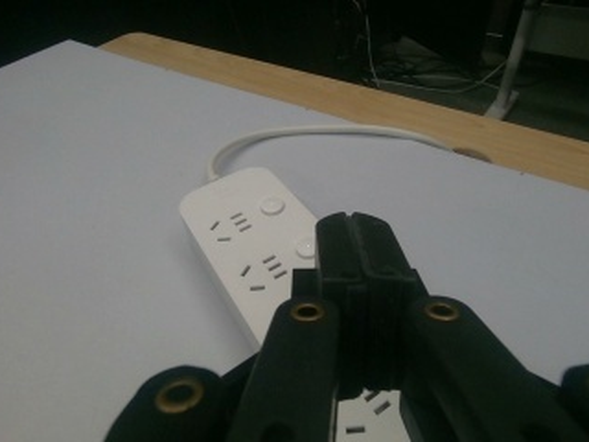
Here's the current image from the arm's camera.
(1) Find the white plastic power strip and give the pixel.
Solution: (256, 264)
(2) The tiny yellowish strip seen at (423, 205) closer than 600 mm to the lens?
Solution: I can't answer that: there isn't a tiny yellowish strip in the photo.
